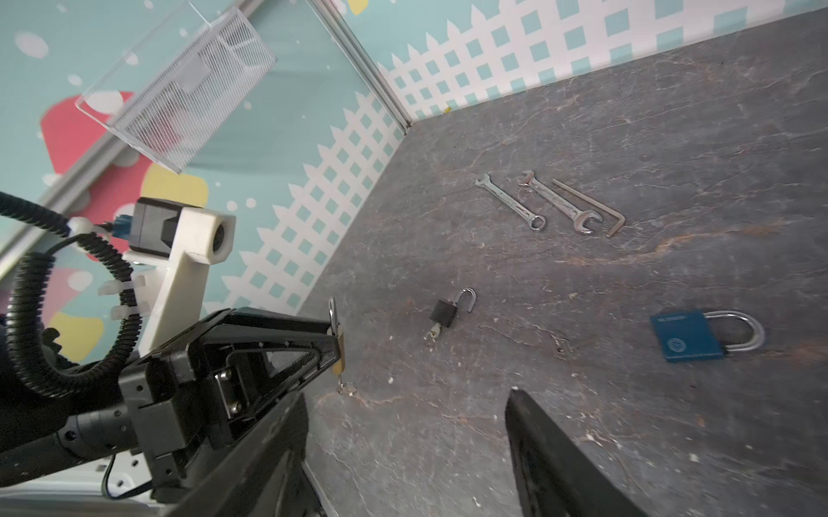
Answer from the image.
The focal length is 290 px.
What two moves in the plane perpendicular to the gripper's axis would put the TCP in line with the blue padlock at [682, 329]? Right: 23 cm, down: 8 cm.
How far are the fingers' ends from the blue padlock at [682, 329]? About 27 cm.
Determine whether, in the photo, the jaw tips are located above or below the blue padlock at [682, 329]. Below.
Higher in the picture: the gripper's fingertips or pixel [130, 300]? Pixel [130, 300].
